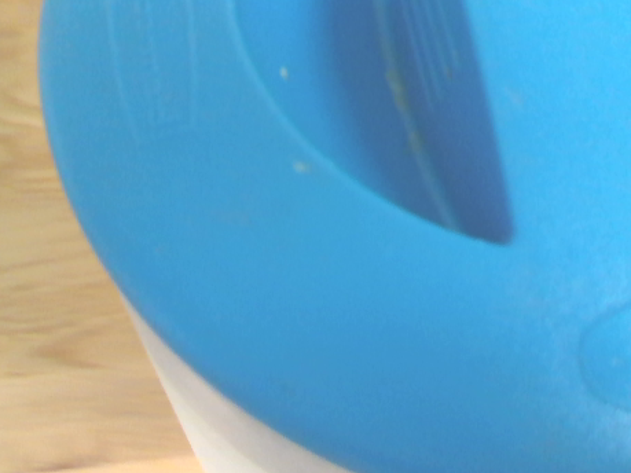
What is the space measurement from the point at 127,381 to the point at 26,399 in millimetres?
51

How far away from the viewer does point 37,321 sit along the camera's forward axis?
451 mm

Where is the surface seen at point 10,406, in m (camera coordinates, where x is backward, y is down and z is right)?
(-0.432, 0.087, -0.156)

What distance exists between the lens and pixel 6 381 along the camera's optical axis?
1.435 feet

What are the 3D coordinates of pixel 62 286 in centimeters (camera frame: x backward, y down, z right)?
(-45.8, 2.7, -13.9)

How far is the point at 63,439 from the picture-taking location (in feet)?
1.393

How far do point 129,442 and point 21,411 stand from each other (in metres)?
0.059

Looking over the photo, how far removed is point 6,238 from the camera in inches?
18.54

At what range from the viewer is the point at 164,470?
0.418 m

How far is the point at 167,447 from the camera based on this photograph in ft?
1.385

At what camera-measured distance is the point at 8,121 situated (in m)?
0.503

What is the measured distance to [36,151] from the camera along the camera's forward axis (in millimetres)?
493

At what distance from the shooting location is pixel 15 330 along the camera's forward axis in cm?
44.9

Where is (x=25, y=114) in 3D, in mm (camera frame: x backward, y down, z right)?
(-505, -74, -176)
